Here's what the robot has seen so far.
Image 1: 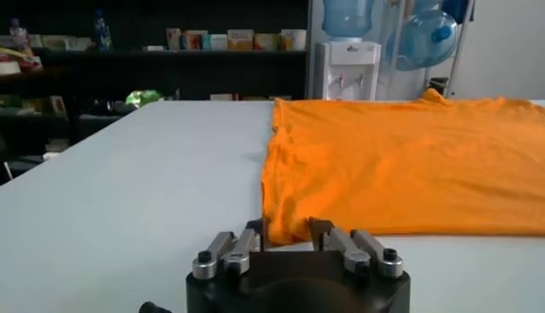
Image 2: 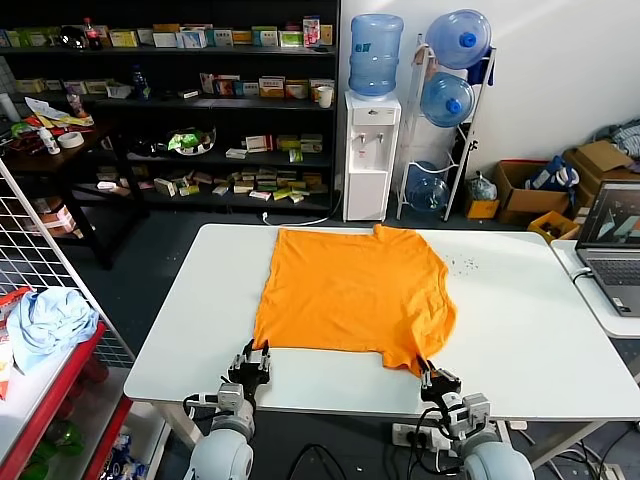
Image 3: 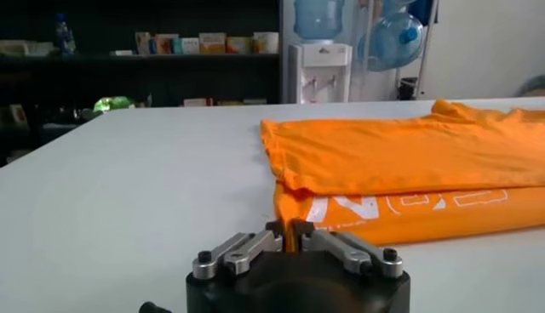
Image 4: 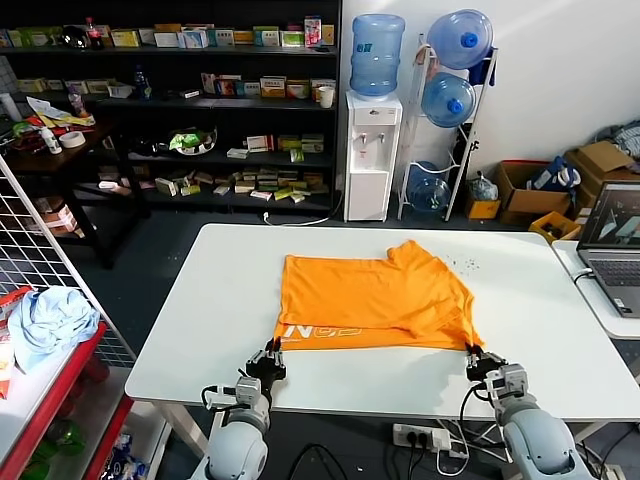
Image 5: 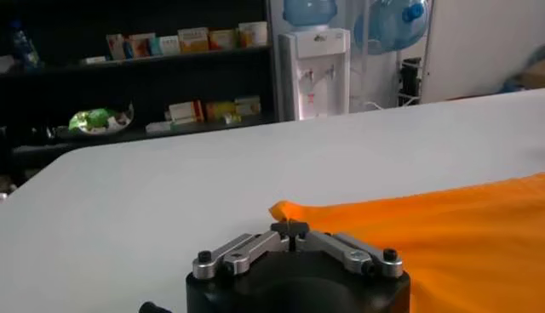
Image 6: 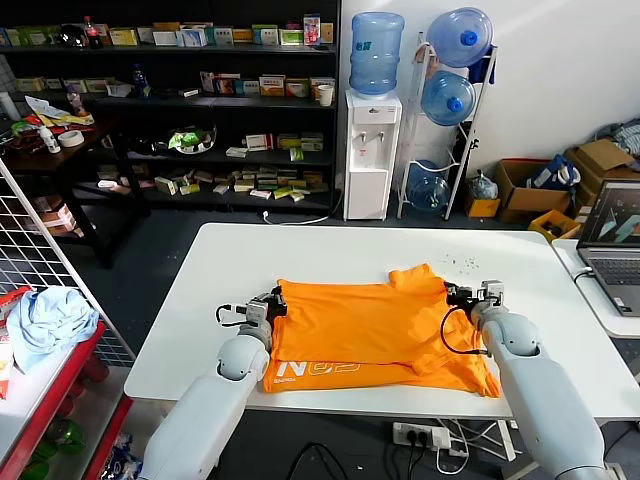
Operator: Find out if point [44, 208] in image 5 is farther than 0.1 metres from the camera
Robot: Yes
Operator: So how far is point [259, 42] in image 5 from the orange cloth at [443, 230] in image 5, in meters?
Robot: 1.32
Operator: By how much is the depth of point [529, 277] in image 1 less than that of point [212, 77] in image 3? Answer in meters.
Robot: 1.59
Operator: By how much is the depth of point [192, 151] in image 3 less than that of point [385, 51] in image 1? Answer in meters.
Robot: 1.24
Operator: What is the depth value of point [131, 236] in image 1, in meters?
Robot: 0.22
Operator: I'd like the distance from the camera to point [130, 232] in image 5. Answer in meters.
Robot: 0.26
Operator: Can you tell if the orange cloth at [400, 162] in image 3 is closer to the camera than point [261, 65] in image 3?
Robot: Yes
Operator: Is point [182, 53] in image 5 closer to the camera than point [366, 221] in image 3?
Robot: No
